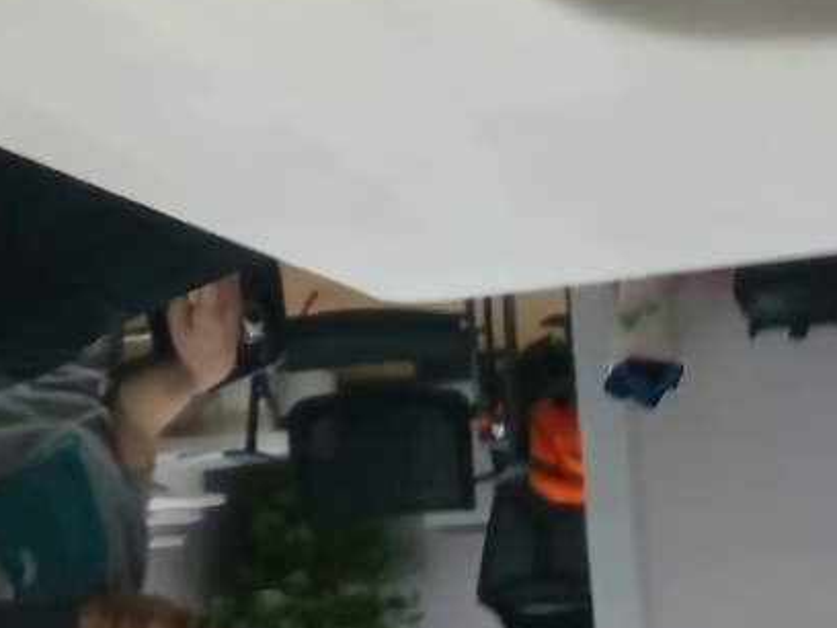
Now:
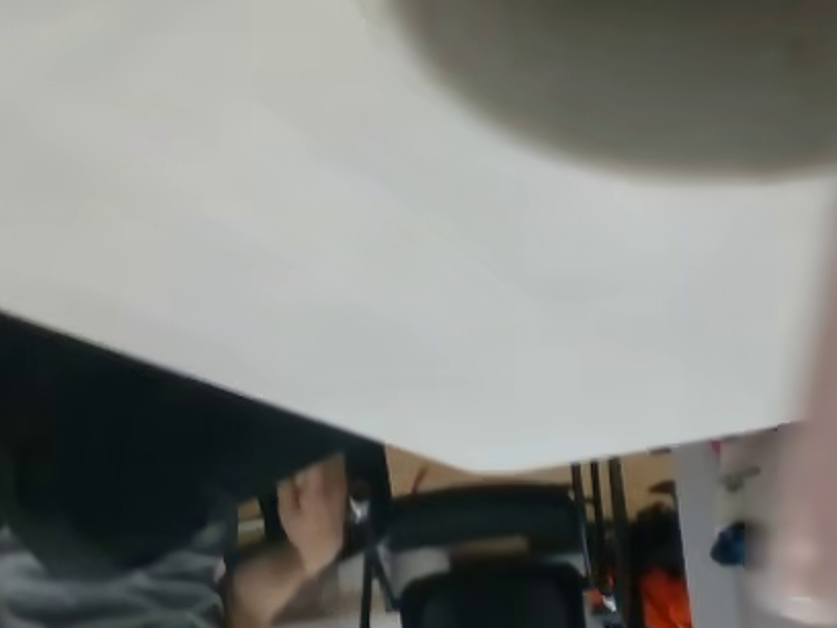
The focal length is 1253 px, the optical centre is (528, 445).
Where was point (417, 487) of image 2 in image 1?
[306, 310]
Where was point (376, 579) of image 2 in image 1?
[263, 399]
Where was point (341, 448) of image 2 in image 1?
[238, 268]
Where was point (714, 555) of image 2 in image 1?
[608, 388]
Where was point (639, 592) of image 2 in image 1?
[527, 420]
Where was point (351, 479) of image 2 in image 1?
[246, 299]
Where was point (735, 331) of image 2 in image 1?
[659, 183]
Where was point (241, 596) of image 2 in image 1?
[127, 409]
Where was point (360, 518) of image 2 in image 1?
[253, 338]
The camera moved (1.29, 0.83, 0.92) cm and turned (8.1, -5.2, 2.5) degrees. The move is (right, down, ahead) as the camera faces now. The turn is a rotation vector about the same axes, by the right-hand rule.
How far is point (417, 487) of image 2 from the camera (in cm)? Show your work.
In image 1: (306, 310)
Lens distortion: small
Without the rotation = (306, 310) rotated by (-8.1, 5.2, -2.5) degrees = (421, 495)
Disparity in y = 495 - 487 = 8 px, too small to triangulate
Depth ≈ 289.4 cm
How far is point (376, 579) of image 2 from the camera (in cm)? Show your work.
In image 1: (263, 399)
Lens distortion: small
Without the rotation = (263, 399) rotated by (-8.1, 5.2, -2.5) degrees = (381, 585)
Disparity in y = 585 - 579 = 6 px, too small to triangulate
Depth ≈ 317.2 cm
